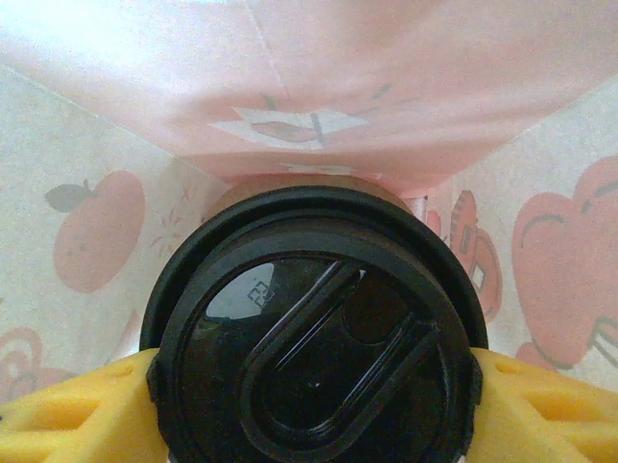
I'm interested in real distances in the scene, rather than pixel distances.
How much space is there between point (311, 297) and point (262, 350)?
0.051 feet

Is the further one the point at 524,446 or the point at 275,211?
the point at 275,211

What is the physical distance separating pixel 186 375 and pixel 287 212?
43mm

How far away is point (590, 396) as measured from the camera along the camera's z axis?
0.223 ft

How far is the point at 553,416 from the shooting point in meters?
0.07

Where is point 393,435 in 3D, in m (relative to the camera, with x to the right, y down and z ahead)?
(0.018, 0.045, 0.083)

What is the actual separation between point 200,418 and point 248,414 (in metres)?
0.01

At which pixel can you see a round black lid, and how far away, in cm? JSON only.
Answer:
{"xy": [314, 339], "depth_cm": 8.3}

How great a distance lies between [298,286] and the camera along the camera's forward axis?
8.1cm

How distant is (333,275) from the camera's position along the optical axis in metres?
0.08

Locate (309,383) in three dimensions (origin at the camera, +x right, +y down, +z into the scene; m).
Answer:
(0.000, 0.034, 0.084)

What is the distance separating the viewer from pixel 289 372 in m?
0.08

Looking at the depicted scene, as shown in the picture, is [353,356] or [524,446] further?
[353,356]

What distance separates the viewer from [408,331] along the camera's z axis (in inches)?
3.22

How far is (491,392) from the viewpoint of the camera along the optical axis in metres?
0.07

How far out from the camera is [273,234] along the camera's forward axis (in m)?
0.08

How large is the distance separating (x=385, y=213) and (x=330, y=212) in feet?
0.04
